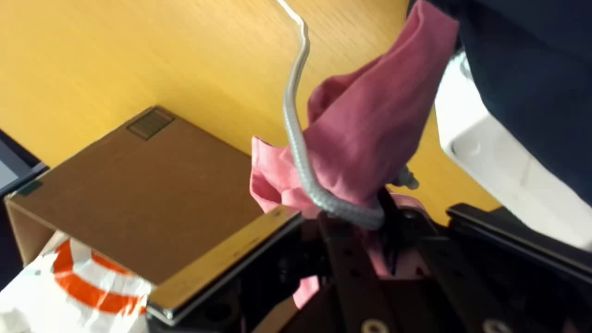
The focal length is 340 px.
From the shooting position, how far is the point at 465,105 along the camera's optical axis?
0.290 m

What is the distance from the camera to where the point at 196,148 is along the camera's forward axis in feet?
1.700

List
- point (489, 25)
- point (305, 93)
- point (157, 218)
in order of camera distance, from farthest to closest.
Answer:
point (305, 93) > point (157, 218) > point (489, 25)

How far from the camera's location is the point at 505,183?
0.914 feet

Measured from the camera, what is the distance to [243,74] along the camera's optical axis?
1.539 ft

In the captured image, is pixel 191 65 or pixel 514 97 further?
pixel 191 65

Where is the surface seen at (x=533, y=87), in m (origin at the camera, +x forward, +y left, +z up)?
(0.231, -0.161, 0.055)

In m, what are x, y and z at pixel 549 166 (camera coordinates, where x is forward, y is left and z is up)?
(0.255, -0.191, 0.001)

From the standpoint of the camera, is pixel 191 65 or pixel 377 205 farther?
pixel 191 65

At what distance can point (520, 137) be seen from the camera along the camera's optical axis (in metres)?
0.248

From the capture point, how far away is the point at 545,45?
227 mm

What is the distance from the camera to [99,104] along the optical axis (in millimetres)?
588

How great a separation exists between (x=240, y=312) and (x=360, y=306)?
3.1cm

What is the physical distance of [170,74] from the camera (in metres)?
0.507

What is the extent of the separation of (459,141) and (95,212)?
39.1 cm

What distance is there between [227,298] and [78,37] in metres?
0.588

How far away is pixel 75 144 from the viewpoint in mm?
674

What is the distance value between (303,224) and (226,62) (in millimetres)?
390

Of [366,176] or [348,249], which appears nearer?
[348,249]

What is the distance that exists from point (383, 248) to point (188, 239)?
1.065 ft

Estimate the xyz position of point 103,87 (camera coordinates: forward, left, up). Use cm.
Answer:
(56.4, 32.0, 13.4)

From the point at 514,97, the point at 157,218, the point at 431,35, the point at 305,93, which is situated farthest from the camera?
the point at 305,93

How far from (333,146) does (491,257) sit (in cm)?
6.7
